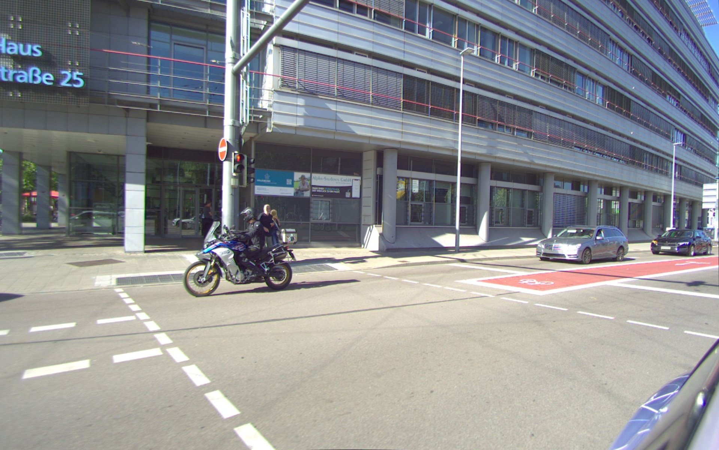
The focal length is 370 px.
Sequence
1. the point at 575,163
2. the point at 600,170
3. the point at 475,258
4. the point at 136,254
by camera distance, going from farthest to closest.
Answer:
the point at 600,170 > the point at 575,163 > the point at 475,258 > the point at 136,254

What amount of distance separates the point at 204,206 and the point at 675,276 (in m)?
16.9

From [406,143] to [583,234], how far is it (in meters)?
8.01

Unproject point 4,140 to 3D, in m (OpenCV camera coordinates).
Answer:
(-13.47, -2.98, 14.30)

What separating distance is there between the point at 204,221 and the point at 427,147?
1033 cm

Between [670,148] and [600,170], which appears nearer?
[600,170]

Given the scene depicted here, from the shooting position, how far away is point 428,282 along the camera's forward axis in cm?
902

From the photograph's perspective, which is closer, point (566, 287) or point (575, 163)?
point (566, 287)

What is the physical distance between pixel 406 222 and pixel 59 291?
12954 mm

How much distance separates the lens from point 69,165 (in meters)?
16.4

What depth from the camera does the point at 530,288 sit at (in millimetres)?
8415

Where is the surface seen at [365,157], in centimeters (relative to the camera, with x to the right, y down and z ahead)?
(50, -275, 1686)

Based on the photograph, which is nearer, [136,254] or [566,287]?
[566,287]

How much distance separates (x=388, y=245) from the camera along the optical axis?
617 inches

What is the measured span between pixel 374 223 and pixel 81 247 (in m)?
11.1

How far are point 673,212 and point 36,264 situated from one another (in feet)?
156

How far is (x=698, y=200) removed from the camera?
144 ft

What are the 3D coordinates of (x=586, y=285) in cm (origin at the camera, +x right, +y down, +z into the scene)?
(558, 149, 895)

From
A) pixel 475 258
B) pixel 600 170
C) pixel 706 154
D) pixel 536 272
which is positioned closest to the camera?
pixel 536 272

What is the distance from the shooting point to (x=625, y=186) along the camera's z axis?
29.3 m

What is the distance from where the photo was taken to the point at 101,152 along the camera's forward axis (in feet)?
54.5

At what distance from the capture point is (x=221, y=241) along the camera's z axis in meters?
7.34

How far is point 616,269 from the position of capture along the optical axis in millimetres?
11909
